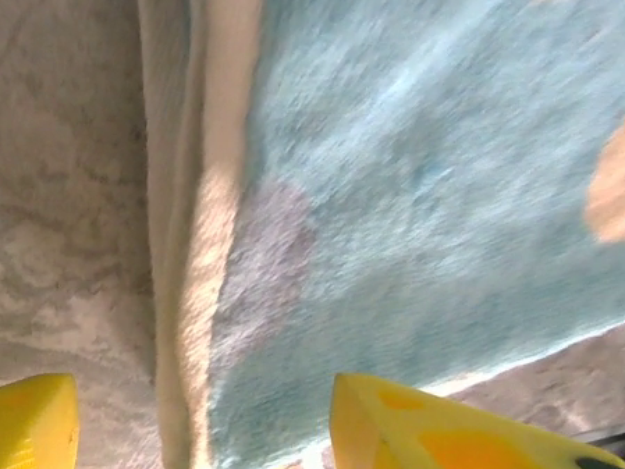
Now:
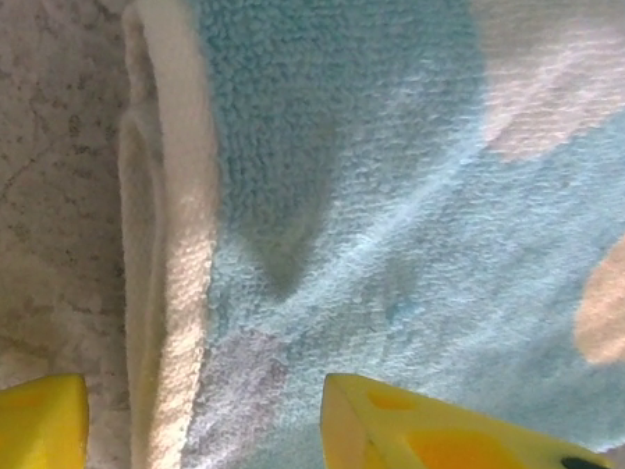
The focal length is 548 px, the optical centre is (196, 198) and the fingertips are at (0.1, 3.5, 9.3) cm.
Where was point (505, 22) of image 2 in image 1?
out of view
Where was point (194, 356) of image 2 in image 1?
[229, 201]
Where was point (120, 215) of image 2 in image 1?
[140, 62]
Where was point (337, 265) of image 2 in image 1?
[369, 111]
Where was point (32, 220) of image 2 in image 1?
[44, 70]
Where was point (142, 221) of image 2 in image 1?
[168, 61]
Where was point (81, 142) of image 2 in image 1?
out of view
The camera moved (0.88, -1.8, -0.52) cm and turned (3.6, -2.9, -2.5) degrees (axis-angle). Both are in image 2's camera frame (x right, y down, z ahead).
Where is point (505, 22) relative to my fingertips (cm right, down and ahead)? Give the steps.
In image 1: out of view, so can't triangulate
Depth by eye ≈ 8.9 cm
Right of the camera = (x - centre x) × depth / focal length = (505 - 196) × 8.9 / 548 = 5.0 cm
Down from the camera = (y - centre y) × depth / focal length = (22 - 198) × 8.9 / 548 = -2.9 cm
Offset = (right, down, depth) - fingertips = (5.0, -2.9, 8.9) - (0.1, 3.5, 9.3) = (4.9, -6.4, -0.4) cm
Between the fingers? no
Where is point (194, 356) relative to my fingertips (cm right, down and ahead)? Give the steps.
In image 1: (229, 201)
Lens distortion: small
Without the rotation = (229, 201) rotated by (-3.6, 2.9, 2.5) degrees = (256, 238)
Disparity in y = 238 - 356 = -118 px
Pixels from centre = 238 - 198 = 40 px
Depth = (focal length × move down - pixels from centre × move ahead) / disparity = (548 × (-1.8) - 40 × (-0.52)) / (-118) = (-986.4 - (-20.8)) / (-118) = -965.6 / (-118) = 8.2 cm
Right of the camera = (x - centre x) × depth / focal length = (194 - 196) × 8.2 / 548 = 0.0 cm
Down from the camera = (y - centre y) × depth / focal length = (356 - 198) × 8.2 / 548 = 2.4 cm
Offset = (right, down, depth) - fingertips = (0.0, 2.4, 8.2) - (0.1, 3.5, 9.3) = (-0.1, -1.1, -1.1) cm
Between the fingers? maybe
